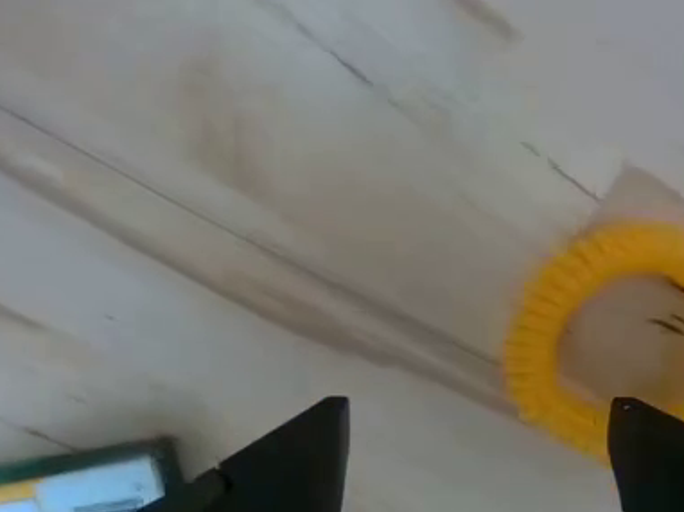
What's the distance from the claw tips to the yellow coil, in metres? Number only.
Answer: 0.047
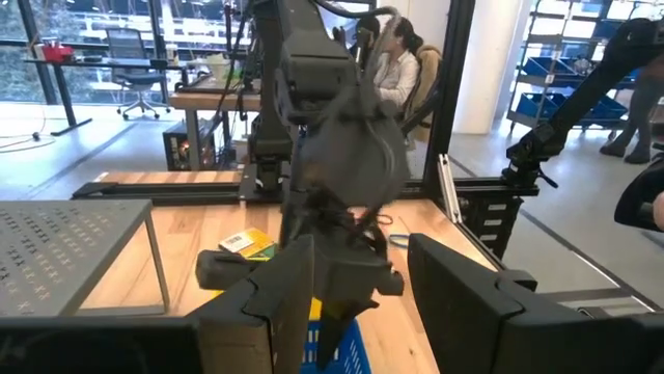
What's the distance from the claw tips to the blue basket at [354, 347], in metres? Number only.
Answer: 0.264
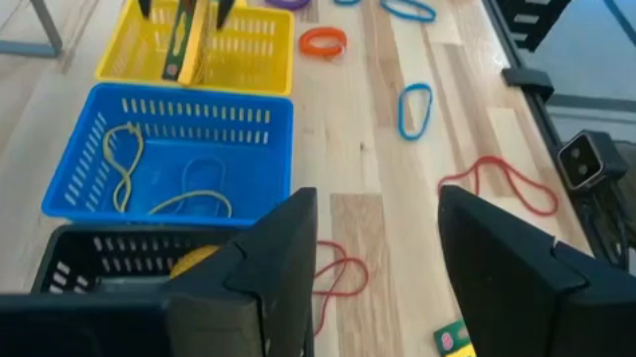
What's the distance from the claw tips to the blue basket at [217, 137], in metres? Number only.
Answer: 0.291
